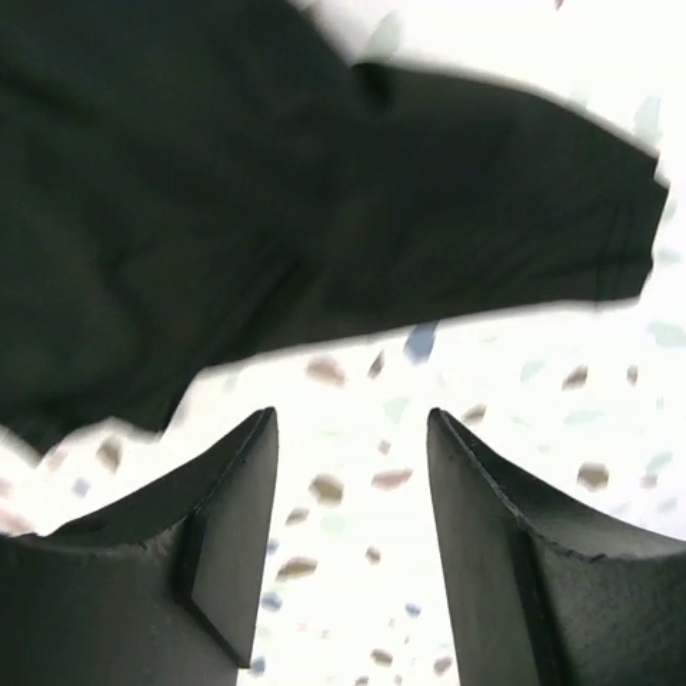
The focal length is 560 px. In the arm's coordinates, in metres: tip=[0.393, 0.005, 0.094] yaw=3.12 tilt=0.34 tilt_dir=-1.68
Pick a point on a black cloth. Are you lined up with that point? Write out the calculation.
Black cloth: at (142, 193)
Spot straight below the gripper: (345, 281)
Offset right in the picture ~ -0.075 m
Offset up in the picture ~ 0.037 m
Picture right, in the arm's axes = (cos(yaw), sin(yaw)) = (cos(3.12), sin(3.12)) = (-1.000, 0.022)
Picture up, in the arm's axes = (-sin(yaw), cos(yaw)) = (-0.022, -1.000)
Move = offset right * picture right + offset up * picture up = -0.075 * (-1.000, 0.022) + 0.037 * (-0.022, -1.000) = (0.074, -0.039) m
New position = tip + move = (0.393, 0.005) + (0.074, -0.039) = (0.467, -0.034) m
Length of the move = sqrt(0.074**2 + (-0.039)**2) = 0.084 m
Lined up (within 0.02 m)? 0.084 >= 0.02, so no
